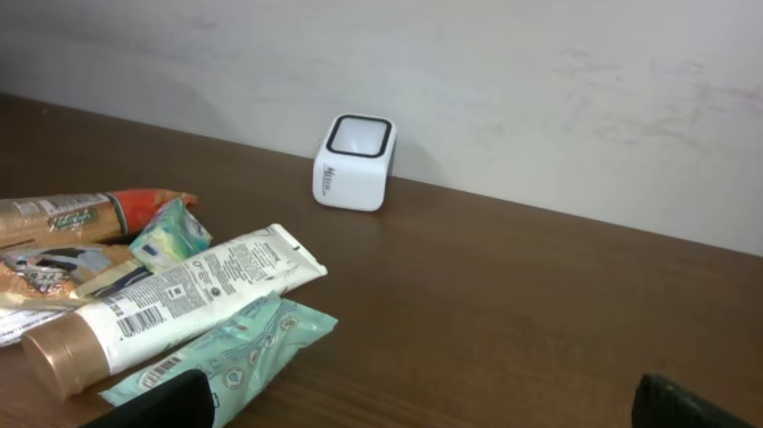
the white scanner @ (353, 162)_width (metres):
0.093
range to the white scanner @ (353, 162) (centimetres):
52.2
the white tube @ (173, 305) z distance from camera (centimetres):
30.6
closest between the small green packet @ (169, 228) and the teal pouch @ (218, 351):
teal pouch
